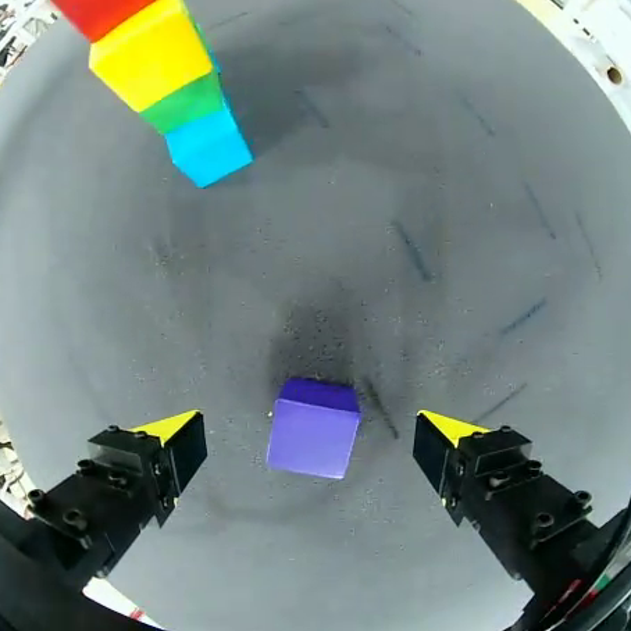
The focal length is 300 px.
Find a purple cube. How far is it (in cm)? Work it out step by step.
Position in the image: (313, 427)
Opposite edges: (273, 421), (356, 434)
Apparent span = √((356 - 273)² + (434 - 421)²) = 84 px
Actual span ≈ 2.9 cm
Depth = focal length × actual span / apparent span = 300 × 2.9 / 84 = 10.4 cm
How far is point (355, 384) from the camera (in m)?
0.13
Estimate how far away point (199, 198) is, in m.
0.13
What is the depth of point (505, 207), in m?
0.12
